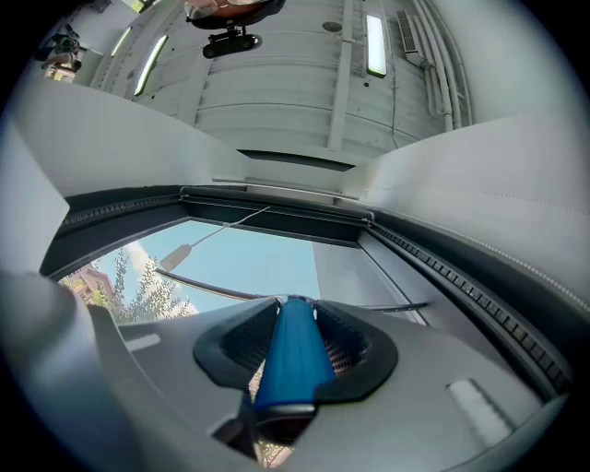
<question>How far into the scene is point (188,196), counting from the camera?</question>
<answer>~40.5 cm.</answer>
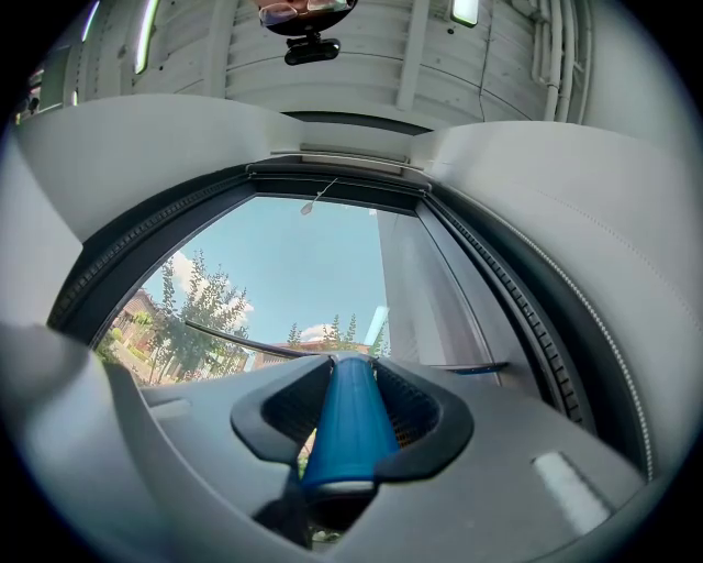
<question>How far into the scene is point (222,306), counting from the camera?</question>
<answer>~221.5 cm.</answer>
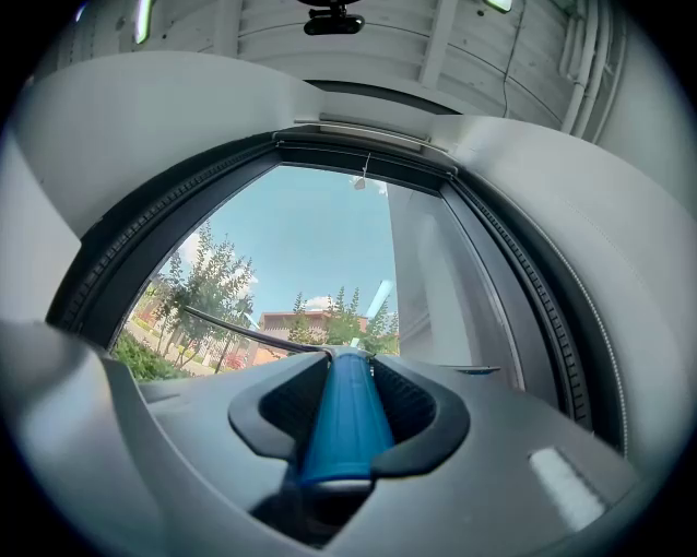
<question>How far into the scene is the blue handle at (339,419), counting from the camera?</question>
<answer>~5.8 cm.</answer>
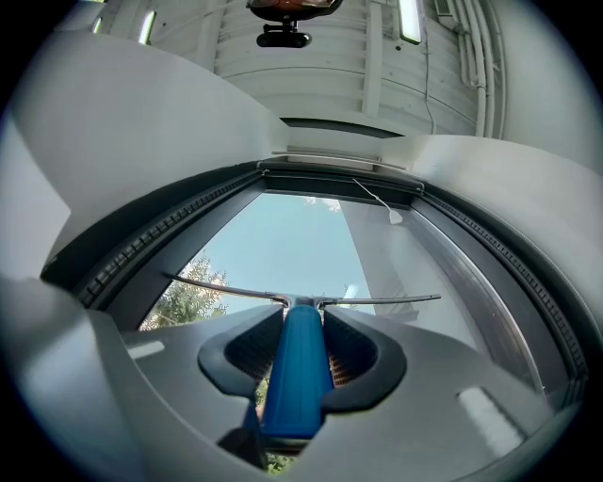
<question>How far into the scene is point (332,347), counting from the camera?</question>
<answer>~8.7 cm.</answer>
